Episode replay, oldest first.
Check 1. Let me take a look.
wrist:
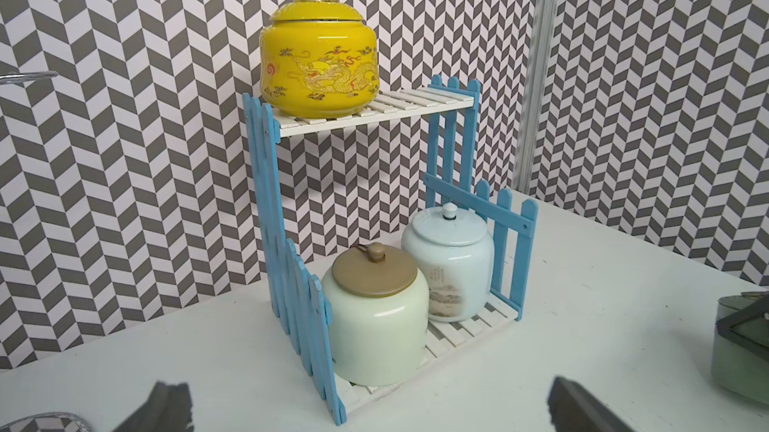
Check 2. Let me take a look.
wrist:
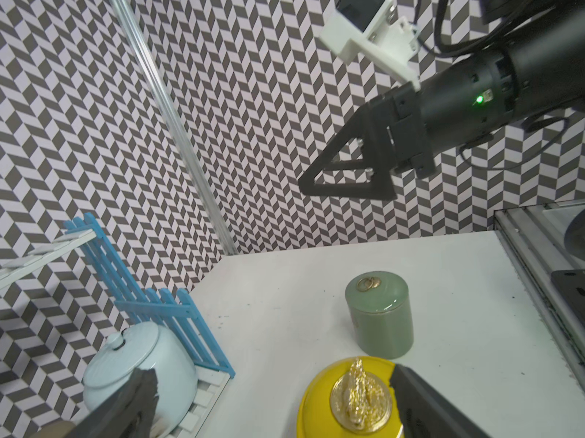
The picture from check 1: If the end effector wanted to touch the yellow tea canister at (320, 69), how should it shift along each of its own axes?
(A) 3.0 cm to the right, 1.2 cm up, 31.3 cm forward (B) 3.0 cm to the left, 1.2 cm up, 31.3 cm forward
(B)
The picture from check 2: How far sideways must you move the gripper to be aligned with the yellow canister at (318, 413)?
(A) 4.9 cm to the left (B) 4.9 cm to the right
(B)
